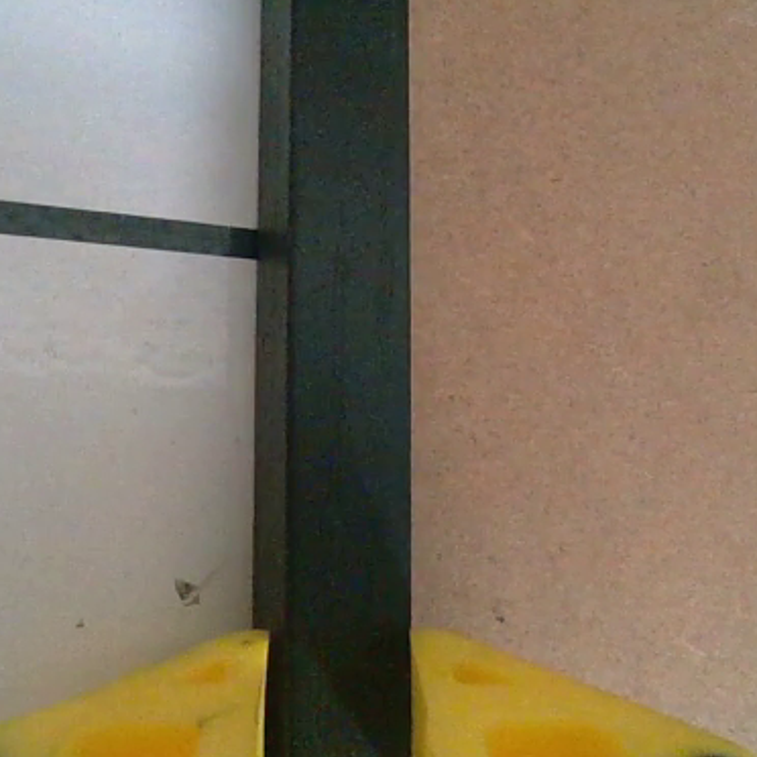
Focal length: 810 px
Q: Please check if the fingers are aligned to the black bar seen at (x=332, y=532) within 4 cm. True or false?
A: True.
